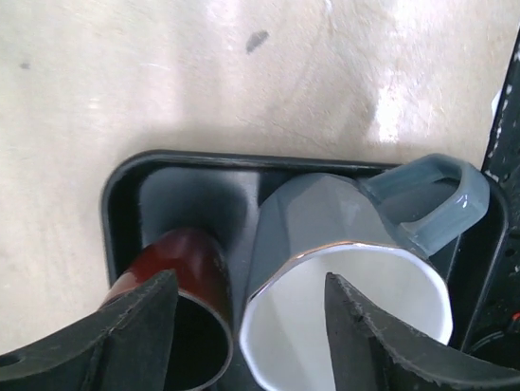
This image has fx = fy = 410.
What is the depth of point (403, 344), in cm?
8.2
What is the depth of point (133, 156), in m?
0.220
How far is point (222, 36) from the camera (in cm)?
21.5
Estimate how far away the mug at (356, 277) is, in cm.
15.9
